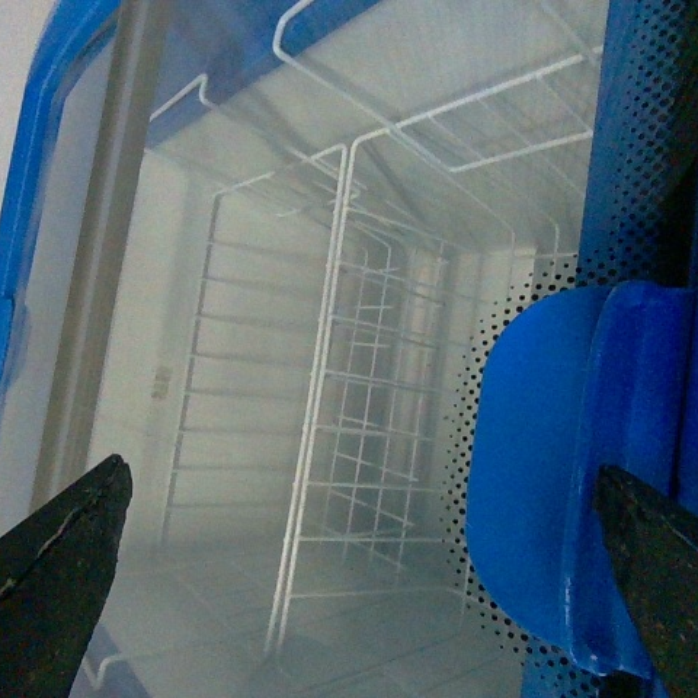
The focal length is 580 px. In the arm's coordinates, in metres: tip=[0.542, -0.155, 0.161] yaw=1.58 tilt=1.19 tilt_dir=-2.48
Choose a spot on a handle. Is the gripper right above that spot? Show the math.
Handle: at (556, 495)
Where the gripper would land: (498, 491)
Error right in the picture ≈ 0.013 m
Error up in the picture ≈ -0.001 m
Picture right, in the arm's axes = (cos(yaw), sin(yaw)) = (cos(1.58), sin(1.58)) = (-0.009, 1.000)
Picture up, in the arm's axes = (-sin(yaw), cos(yaw)) = (-1.000, -0.009)
Move = error right × picture right + error up × picture up = 0.013 × (-0.009, 1.000) + (-0.001) × (-1.000, -0.009) = (0.001, 0.013) m
Goal = tip + move = (0.542, -0.155) + (0.001, 0.013) = (0.543, -0.142) m
Length of the move = √(0.001² + 0.013²) = 0.013 m
Lined up (within 0.02 m)? 0.013 < 0.02, so yes
